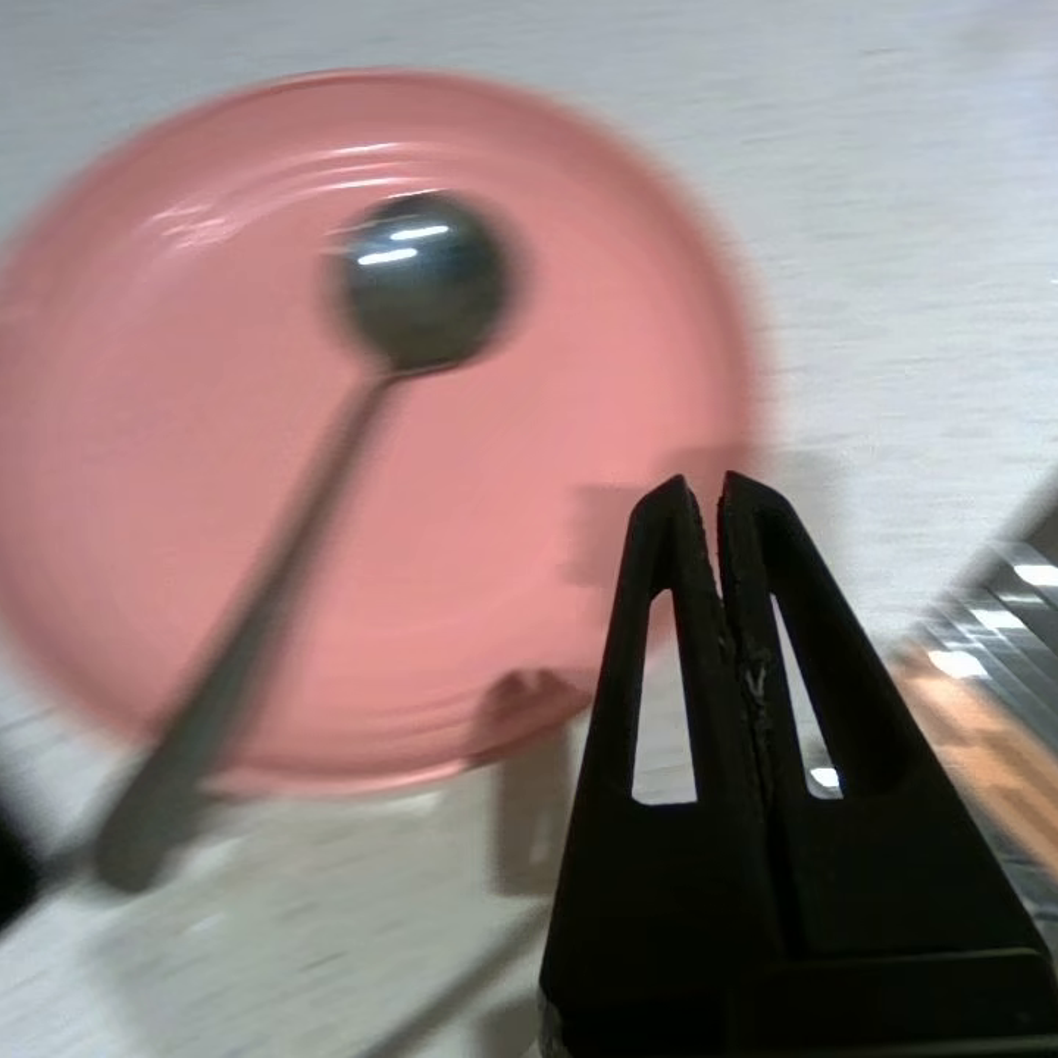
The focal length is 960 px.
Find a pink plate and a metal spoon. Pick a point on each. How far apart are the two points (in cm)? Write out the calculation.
Pink plate: at (149, 484), depth ≈ 23.3 cm
Metal spoon: at (325, 484), depth ≈ 23.8 cm
Gap in the image plane ≈ 4.1 cm
Depth gap = 23.8 − 23.3 = 0.5 cm
Distance = √(gap in the image plane² + depth gap²) = √(4.1² + 0.5²) = 4.1 cm
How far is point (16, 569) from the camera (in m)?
0.220
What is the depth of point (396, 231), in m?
0.249
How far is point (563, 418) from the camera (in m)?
0.245
